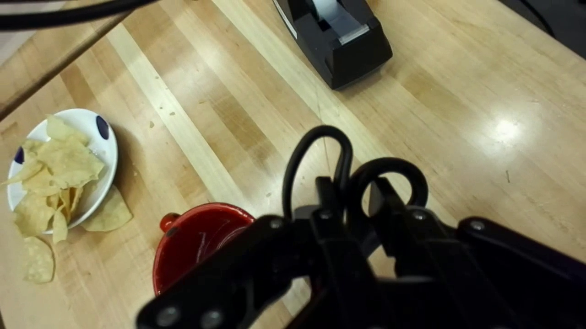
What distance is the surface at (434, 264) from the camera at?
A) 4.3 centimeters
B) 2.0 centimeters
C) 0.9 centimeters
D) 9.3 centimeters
D) 9.3 centimeters
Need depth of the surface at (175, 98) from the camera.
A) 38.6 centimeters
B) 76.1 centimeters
A) 38.6 centimeters
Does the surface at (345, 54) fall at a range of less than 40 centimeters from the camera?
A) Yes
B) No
A) Yes
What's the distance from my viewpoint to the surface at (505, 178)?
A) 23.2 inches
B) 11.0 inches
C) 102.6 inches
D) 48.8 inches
B) 11.0 inches
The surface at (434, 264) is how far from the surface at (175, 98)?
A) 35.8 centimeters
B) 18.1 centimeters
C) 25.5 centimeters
A) 35.8 centimeters
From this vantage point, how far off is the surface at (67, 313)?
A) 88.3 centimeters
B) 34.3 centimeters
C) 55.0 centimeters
B) 34.3 centimeters
